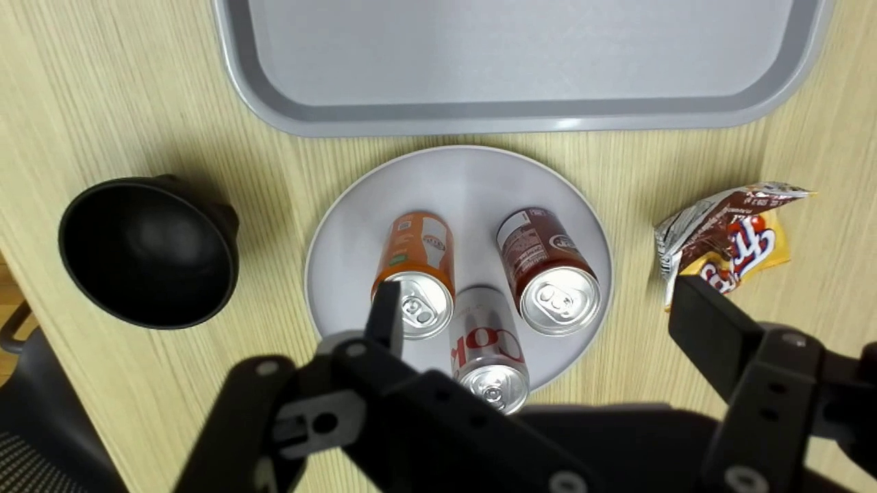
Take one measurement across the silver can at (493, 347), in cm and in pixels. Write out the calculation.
Physical span ≈ 5.4 cm
Edge pixels: (450, 360), (519, 341)
Apparent span = √((519 - 450)² + (360 - 341)²) = 72 px
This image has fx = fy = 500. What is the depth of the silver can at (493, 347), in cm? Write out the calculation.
Depth = focal length · physical span / apparent span = 500 · 5.4 / 72 = 37.5 cm
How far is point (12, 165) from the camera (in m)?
0.388
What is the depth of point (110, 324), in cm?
45.5
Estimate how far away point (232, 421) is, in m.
0.089
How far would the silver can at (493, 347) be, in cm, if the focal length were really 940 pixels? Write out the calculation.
Depth = focal length · physical span / apparent span = 940 · 5.4 / 72 = 70.5 cm
